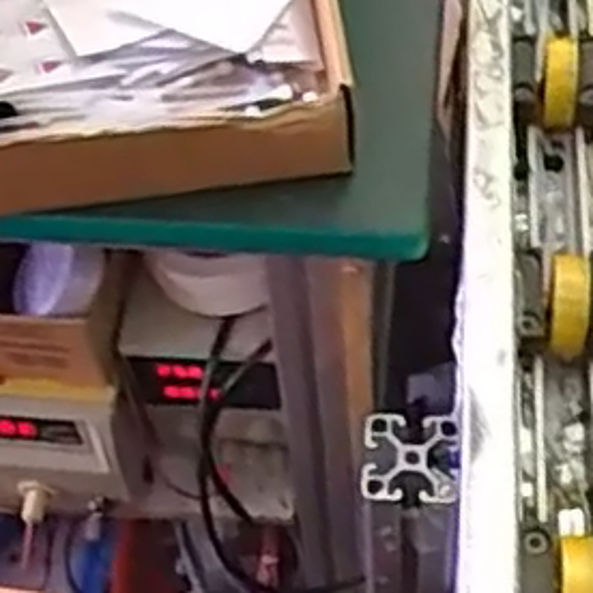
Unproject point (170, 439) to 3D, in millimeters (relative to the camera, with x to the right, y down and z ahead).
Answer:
(-87, 99, 882)

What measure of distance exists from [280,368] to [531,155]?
24.4cm

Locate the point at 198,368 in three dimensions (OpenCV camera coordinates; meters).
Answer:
(-0.062, 0.046, 0.812)

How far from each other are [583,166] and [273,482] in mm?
371

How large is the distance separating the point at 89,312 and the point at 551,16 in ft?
1.098

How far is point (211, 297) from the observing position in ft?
2.561

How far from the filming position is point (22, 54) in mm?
632

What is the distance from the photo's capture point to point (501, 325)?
54.3 centimetres

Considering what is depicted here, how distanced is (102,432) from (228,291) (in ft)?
0.457

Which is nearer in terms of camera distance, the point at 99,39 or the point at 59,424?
the point at 99,39

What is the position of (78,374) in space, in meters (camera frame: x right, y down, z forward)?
(-0.136, 0.049, 0.797)

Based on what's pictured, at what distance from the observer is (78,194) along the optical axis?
1.914 feet

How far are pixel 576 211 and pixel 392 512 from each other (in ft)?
0.708

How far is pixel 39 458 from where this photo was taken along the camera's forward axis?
856 mm

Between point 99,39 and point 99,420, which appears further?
point 99,420

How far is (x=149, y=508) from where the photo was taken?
0.907 m

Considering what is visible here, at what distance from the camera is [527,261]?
601 mm

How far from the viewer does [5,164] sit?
562mm

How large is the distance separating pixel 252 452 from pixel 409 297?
0.166 meters

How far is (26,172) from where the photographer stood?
567mm
